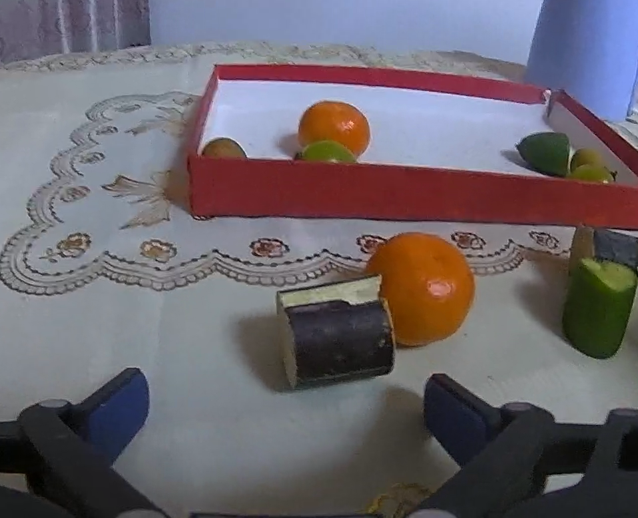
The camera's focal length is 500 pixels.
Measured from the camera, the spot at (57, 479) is 6.7 centimeters away.
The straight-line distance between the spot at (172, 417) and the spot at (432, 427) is 8.1 centimeters.
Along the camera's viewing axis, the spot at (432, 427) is 13.9 centimeters out.
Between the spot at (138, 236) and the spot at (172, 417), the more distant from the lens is the spot at (138, 236).
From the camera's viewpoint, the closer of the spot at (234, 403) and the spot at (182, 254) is the spot at (234, 403).
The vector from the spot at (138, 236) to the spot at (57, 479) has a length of 17.2 centimeters.
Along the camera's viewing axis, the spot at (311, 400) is 15.9 centimeters out.
